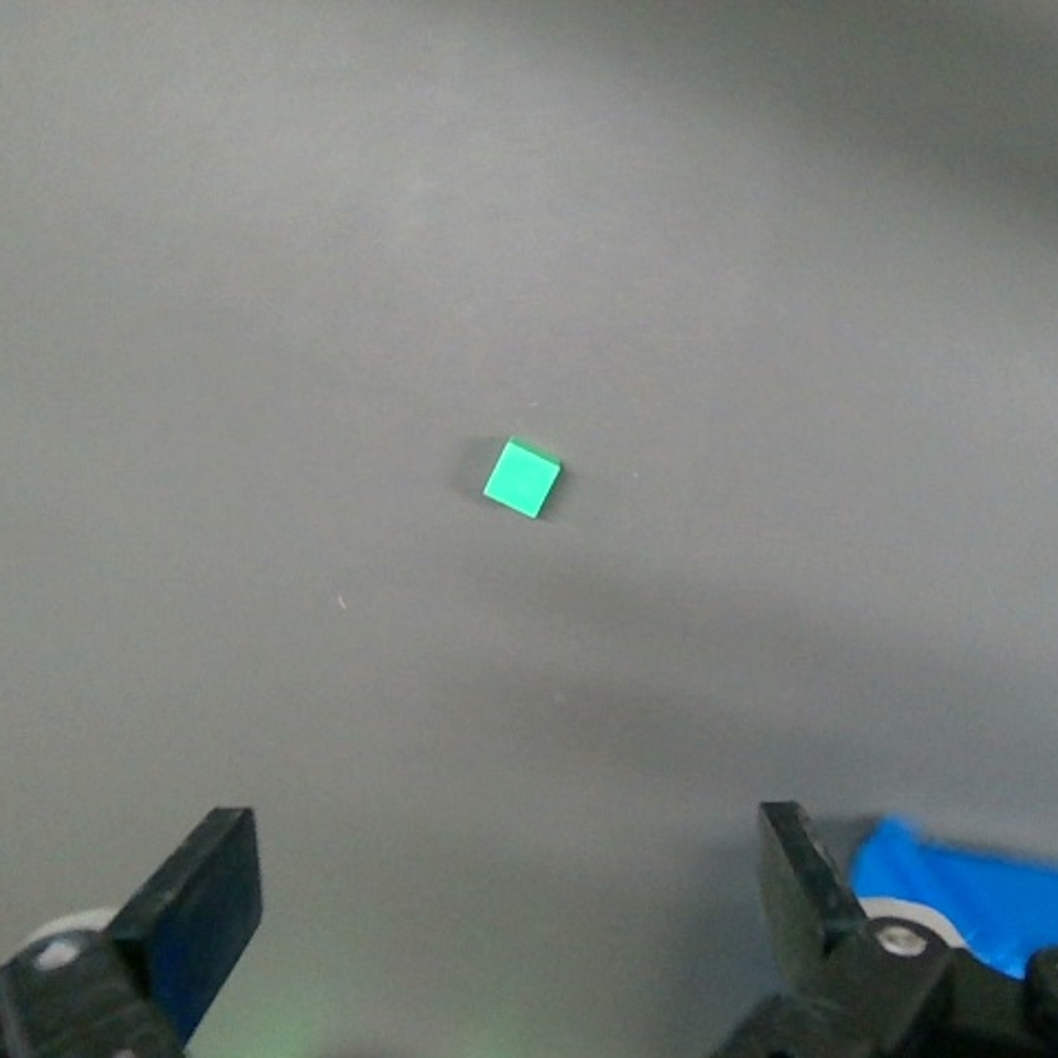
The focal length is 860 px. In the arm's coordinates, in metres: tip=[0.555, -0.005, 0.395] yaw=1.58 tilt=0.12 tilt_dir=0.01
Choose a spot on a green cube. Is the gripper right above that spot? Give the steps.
Green cube: pixel (525, 472)
Spot straight below the gripper: (548, 508)
Error right in the picture ≈ -0.013 m
Error up in the picture ≈ 0.027 m
Picture right, in the arm's axes = (cos(yaw), sin(yaw)) = (cos(1.58), sin(1.58)) = (-0.009, 1.000)
Picture up, in the arm's axes = (-sin(yaw), cos(yaw)) = (-1.000, -0.009)
Move = error right * picture right + error up * picture up = -0.013 * (-0.009, 1.000) + 0.027 * (-1.000, -0.009) = (-0.027, -0.013) m
Goal = tip + move = (0.555, -0.005) + (-0.027, -0.013) = (0.528, -0.018) m
Length of the move = sqrt((-0.027)^2 + (-0.013)^2) = 0.030 m
Lined up (within 0.02 m)? 0.030 >= 0.02, so no
